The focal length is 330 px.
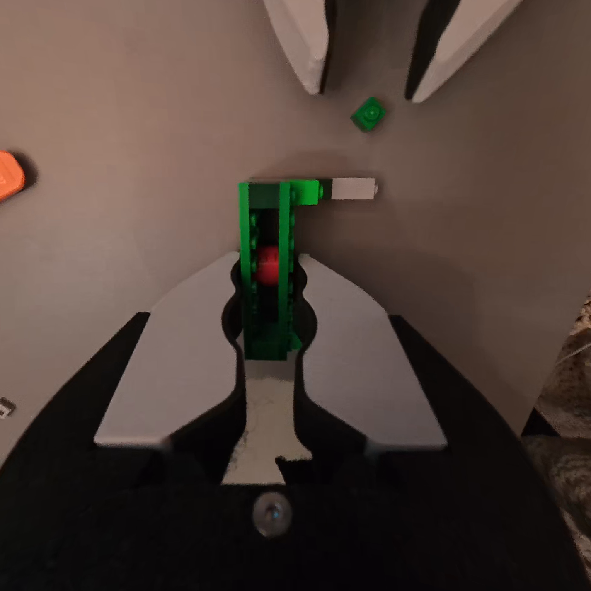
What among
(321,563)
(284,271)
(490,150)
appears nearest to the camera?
(321,563)

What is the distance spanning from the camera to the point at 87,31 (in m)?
0.109

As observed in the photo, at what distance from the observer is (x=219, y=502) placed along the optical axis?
0.051 m

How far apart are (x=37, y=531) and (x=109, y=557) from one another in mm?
15

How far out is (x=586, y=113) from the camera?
13.3 cm

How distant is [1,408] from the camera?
162 mm

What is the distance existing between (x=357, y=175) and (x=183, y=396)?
4.21 inches

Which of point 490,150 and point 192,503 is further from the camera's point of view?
point 490,150

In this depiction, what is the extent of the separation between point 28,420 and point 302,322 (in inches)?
6.52

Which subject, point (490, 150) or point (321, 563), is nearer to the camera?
point (321, 563)

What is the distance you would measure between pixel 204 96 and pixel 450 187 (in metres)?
0.103

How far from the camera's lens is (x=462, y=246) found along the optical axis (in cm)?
14.9

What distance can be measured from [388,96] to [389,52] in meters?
0.014

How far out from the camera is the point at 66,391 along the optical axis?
0.227ft

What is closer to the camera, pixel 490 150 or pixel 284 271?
pixel 284 271

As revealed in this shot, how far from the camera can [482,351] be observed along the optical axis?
0.556ft

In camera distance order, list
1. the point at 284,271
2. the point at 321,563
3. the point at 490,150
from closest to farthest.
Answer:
the point at 321,563
the point at 284,271
the point at 490,150

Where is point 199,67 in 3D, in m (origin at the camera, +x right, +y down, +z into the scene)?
(-0.036, -0.084, 0.116)

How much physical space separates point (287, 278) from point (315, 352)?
0.037 m

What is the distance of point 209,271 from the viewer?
112 millimetres

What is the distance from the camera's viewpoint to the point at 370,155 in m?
0.133

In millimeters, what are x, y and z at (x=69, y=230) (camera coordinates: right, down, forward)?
(-97, -28, 134)

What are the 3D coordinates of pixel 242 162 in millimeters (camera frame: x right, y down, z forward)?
(-22, -53, 130)
